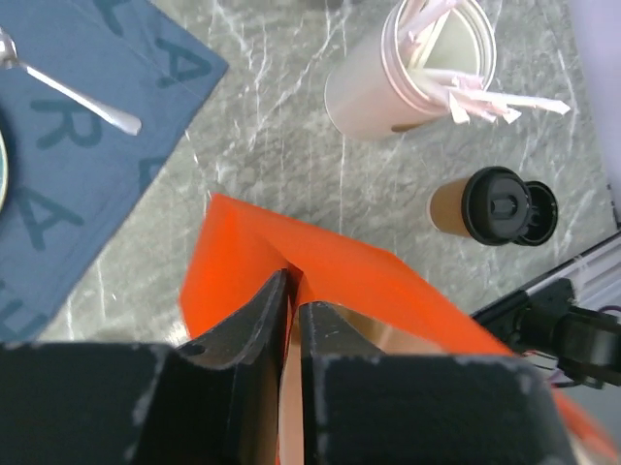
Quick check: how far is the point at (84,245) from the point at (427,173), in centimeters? 40.5 centimeters.
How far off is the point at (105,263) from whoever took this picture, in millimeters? 376 millimeters.
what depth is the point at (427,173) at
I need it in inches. 19.5 inches.
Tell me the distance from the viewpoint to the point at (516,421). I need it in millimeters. 30 millimeters.
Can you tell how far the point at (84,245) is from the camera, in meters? 0.367 meters.
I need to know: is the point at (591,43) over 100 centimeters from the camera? No.
